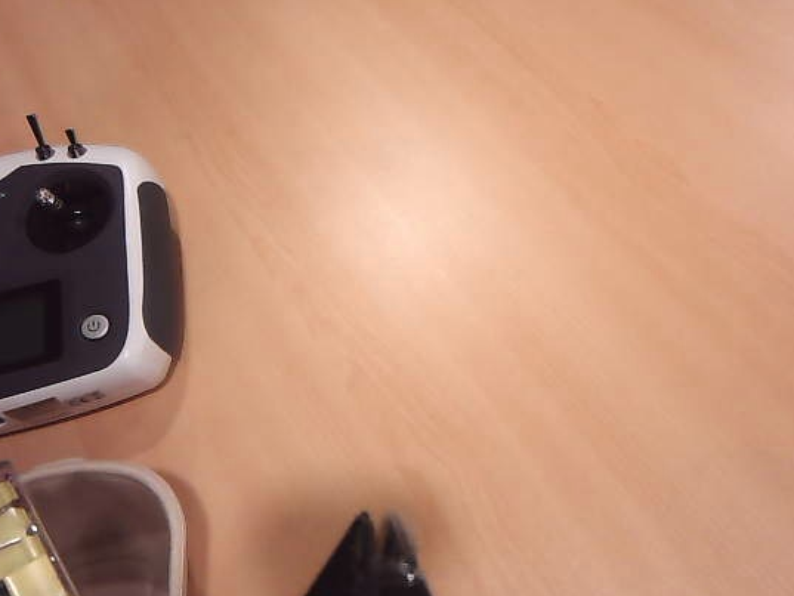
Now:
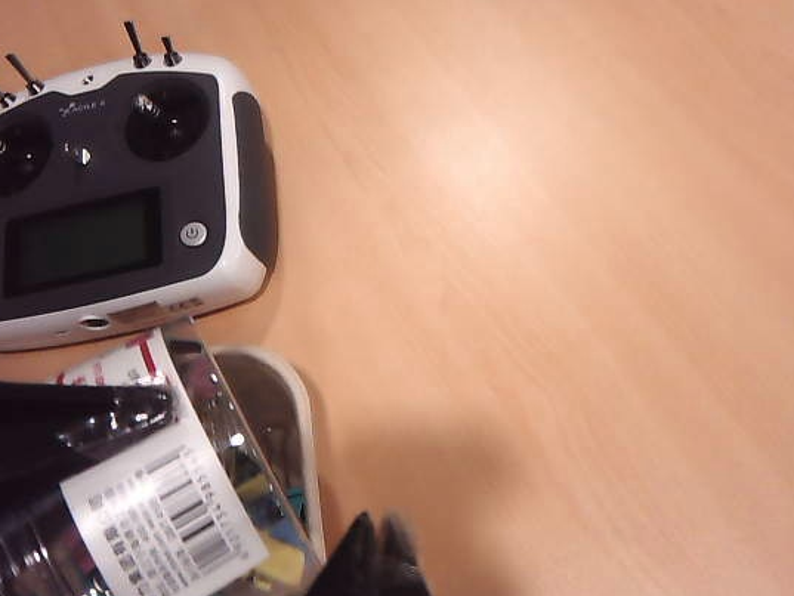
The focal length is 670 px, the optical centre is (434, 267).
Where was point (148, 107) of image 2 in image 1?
[50, 200]
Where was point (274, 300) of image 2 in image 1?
[179, 387]
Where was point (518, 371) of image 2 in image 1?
[423, 450]
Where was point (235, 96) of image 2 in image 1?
[141, 187]
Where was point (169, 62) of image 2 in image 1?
[72, 154]
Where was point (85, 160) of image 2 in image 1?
out of view
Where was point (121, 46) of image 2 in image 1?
[25, 137]
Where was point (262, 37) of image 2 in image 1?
[170, 125]
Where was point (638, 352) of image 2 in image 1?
[534, 425]
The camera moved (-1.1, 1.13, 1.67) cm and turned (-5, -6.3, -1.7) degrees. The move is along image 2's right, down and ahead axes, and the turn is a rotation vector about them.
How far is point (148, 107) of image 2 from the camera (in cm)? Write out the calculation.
Match in image 1: (50, 200)
Lens distortion: small
Without the rotation = (50, 200) rotated by (5, 6.3, 1.7) degrees = (141, 136)
Disparity in y = 136 - 107 = 29 px
Pixels from centre = 136 - 267 = -131 px
Depth = (focal length × move down - pixels from centre × move ahead) / disparity = (670 × 1.13 - (-131) × 1.67) / 29 = (757.1 - (-218.77)) / 29 = 975.87 / 29 = 33.7 cm
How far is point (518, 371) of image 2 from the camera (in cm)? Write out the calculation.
Match in image 1: (423, 450)
Lens distortion: small
Without the rotation = (423, 450) rotated by (5, 6.3, 1.7) degrees = (492, 390)
Disparity in x = 492 - 518 = -26 px
Pixels from centre = 492 - 434 = 58 px
Depth = (focal length × move right - pixels from centre × move ahead) / disparity = (670 × (-1.1) - 58 × 1.67) / (-26) = (-737 - 96.86) / (-26) = -833.86 / (-26) = 32.1 cm
